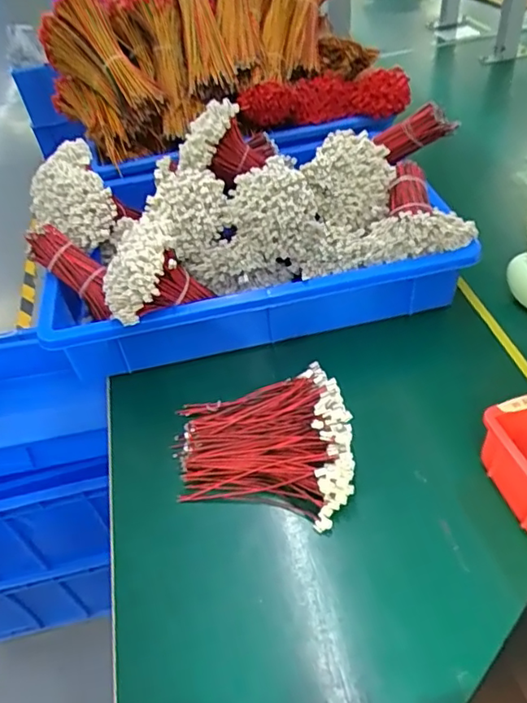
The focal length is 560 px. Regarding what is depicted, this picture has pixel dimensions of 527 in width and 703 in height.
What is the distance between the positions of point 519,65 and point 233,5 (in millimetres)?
619

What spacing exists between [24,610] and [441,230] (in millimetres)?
1071

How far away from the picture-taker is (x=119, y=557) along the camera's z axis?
443mm

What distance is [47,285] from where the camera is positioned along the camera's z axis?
0.568 m

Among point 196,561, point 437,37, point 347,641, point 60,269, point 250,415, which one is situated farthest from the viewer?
point 437,37

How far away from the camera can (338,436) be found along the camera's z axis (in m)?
0.451

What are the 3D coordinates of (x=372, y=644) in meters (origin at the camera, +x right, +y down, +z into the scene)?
(0.073, 0.198, 0.379)

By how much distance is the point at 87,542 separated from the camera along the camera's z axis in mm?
958

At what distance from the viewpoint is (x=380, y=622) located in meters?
0.388

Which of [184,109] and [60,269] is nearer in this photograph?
[60,269]

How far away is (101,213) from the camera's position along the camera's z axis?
56.9cm

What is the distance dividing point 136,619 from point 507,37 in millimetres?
1221

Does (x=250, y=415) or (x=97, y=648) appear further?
(x=97, y=648)

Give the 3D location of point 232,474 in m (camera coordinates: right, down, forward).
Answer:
(-0.026, 0.103, 0.468)

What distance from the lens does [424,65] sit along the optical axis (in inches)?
50.87

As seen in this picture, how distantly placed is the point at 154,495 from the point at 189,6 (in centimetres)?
67.7

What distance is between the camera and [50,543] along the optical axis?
95.0 cm

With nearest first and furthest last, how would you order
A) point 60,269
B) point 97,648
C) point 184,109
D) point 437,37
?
point 60,269, point 184,109, point 97,648, point 437,37

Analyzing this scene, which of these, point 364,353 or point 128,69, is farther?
point 128,69

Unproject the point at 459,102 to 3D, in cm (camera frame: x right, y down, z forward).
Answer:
(44.7, -56.6, 127.6)

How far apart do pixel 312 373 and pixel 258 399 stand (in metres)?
0.055

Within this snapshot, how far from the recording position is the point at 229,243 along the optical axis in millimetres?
582

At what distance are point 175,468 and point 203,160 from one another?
322 mm
